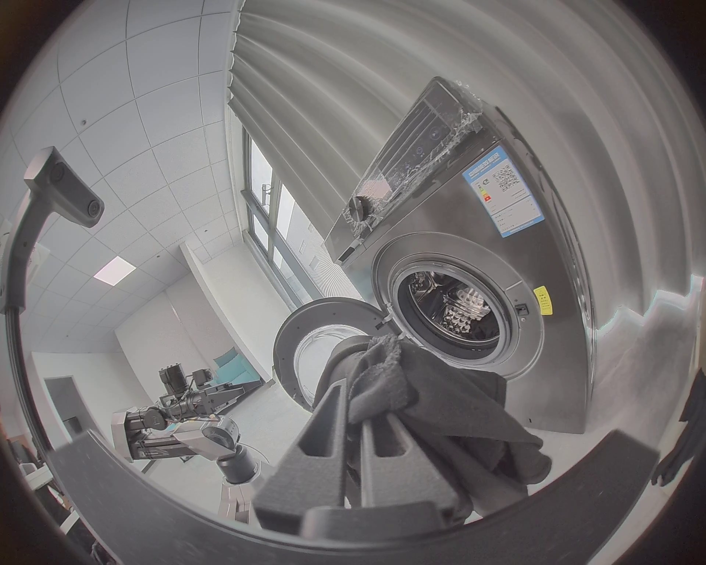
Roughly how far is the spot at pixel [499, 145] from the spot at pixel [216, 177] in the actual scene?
My estimate is 122.3 inches.
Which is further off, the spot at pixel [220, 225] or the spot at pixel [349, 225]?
The spot at pixel [220, 225] is more distant.
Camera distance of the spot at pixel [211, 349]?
Estimated at 125.2 inches.
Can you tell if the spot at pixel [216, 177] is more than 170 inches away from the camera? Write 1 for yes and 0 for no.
0
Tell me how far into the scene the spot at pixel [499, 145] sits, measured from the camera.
Its depth is about 6.5 inches.
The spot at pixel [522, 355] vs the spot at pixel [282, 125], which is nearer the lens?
The spot at pixel [522, 355], I think.
